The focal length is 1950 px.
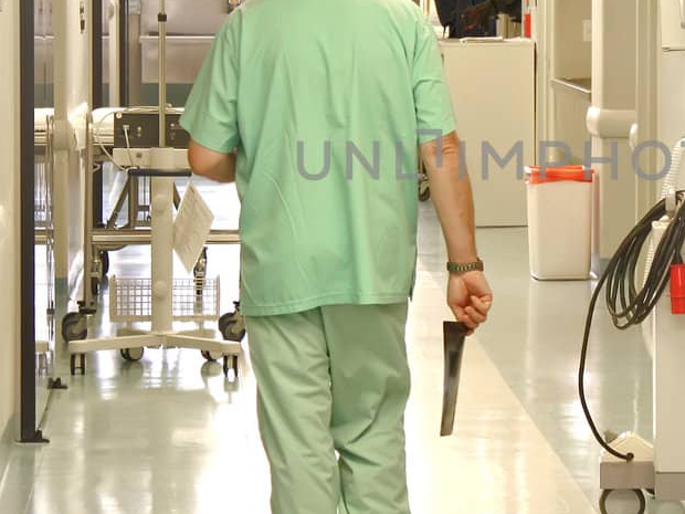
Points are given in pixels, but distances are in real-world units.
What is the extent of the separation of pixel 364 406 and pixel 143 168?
11.7 feet

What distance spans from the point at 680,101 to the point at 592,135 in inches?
80.7

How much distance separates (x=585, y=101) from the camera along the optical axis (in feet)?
41.2

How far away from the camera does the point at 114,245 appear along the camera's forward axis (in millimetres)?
9073

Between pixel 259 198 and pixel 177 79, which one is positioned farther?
pixel 177 79

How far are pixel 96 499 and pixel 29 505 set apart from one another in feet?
0.64

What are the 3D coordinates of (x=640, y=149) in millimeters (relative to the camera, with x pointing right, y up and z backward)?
(1548, 556, -10081)

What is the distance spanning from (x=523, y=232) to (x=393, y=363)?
7.69 m

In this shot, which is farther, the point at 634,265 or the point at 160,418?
the point at 160,418

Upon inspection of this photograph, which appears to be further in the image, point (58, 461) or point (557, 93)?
point (557, 93)

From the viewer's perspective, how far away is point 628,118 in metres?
10.4

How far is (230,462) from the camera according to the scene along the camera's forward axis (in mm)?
6356

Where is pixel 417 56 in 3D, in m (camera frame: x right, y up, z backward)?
(0.17, 0.45, -4.40)

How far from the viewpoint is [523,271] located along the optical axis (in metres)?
10.5

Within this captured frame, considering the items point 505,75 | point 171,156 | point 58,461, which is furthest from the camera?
point 505,75

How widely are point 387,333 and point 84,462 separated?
222 centimetres

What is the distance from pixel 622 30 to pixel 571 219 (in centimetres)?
118

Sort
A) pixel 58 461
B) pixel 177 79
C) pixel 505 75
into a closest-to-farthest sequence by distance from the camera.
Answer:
pixel 58 461 < pixel 505 75 < pixel 177 79

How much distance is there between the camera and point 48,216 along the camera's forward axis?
7541 millimetres

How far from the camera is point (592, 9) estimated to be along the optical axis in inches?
432

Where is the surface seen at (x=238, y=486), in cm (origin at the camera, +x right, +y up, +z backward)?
(-31, -70, -604)

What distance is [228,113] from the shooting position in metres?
4.41

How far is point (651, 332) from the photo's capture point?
595 centimetres
